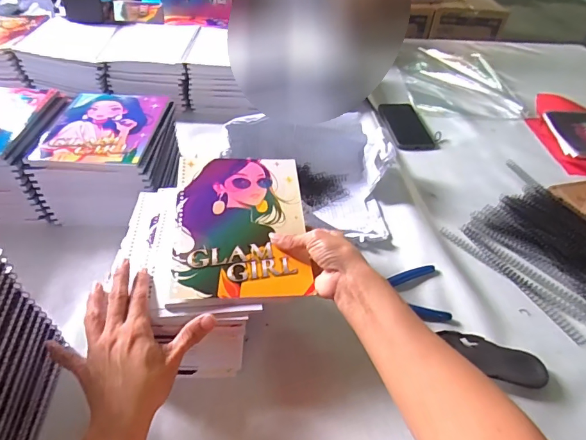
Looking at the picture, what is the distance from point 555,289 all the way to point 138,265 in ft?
1.770

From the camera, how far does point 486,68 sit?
1101mm

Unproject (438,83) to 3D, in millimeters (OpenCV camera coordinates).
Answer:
(380, -356, 1079)

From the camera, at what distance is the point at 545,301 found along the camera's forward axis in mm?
546

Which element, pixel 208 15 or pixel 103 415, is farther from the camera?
pixel 208 15

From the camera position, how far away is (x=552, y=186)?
0.711m

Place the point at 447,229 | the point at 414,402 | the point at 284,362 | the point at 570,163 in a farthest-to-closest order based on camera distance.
the point at 570,163 → the point at 447,229 → the point at 284,362 → the point at 414,402

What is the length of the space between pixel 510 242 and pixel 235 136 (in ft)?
1.560

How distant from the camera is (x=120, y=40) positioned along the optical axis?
0.844 m

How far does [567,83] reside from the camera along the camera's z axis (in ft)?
3.900

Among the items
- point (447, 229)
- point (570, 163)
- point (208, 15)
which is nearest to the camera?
point (447, 229)

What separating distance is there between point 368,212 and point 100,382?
45.3 centimetres

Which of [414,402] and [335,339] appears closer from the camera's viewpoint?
[414,402]

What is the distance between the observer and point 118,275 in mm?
407

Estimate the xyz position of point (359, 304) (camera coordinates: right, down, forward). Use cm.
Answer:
(6.2, 7.8, 38.4)

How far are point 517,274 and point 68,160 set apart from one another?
0.631 metres

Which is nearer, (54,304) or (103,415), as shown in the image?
(103,415)

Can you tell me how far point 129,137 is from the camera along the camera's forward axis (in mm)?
585

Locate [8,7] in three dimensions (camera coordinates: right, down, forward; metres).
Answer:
(-0.730, -0.546, 1.059)

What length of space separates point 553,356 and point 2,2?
4.546 ft

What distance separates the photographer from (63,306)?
20.13 inches

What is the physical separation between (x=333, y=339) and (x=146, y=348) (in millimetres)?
225

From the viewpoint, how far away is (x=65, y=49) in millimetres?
805
